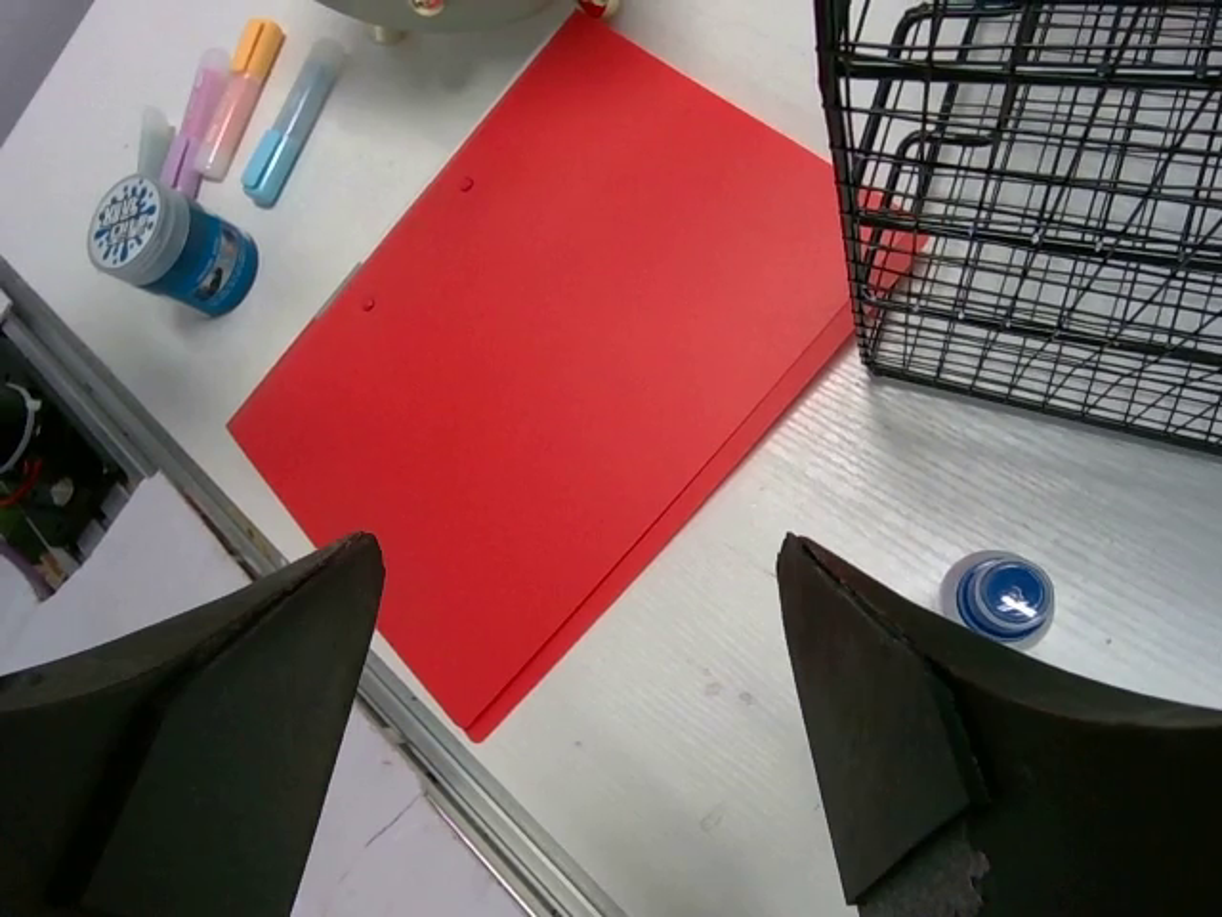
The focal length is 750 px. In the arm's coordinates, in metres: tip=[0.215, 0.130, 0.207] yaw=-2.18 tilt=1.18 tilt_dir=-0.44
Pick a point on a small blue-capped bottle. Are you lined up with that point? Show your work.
Small blue-capped bottle: pixel (999, 593)
Going straight down, the gripper lands at: (760, 617)
Offset right in the picture ≈ 0.087 m
Offset up in the picture ≈ 0.001 m
Picture right, in the arm's axes = (cos(yaw), sin(yaw)) = (cos(-2.18), sin(-2.18)) = (-0.572, -0.820)
Picture up, in the arm's axes = (-sin(yaw), cos(yaw)) = (0.820, -0.572)
Move = offset right × picture right + offset up × picture up = 0.087 × (-0.572, -0.820) + 0.001 × (0.820, -0.572) = (-0.049, -0.072) m
New position = tip + move = (0.215, 0.130) + (-0.049, -0.072) = (0.166, 0.058) m
Distance to move = √((-0.049)² + (-0.072)²) = 0.087 m
Lined up (within 0.02 m)? 0.087 ≥ 0.02, so no
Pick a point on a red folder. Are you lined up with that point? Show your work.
Red folder: pixel (608, 295)
Going straight down, the gripper lands at: (760, 617)
Offset right in the picture ≈ -0.068 m
Offset up in the picture ≈ 0.160 m
Picture right, in the arm's axes = (cos(yaw), sin(yaw)) = (cos(-2.18), sin(-2.18)) = (-0.572, -0.820)
Picture up, in the arm's axes = (-sin(yaw), cos(yaw)) = (0.820, -0.572)
Move = offset right × picture right + offset up × picture up = -0.068 × (-0.572, -0.820) + 0.160 × (0.820, -0.572) = (0.170, -0.036) m
New position = tip + move = (0.215, 0.130) + (0.170, -0.036) = (0.385, 0.094) m
Distance to move = √(0.170² + (-0.036)²) = 0.174 m
Lined up (within 0.02 m)? 0.174 ≥ 0.02, so no
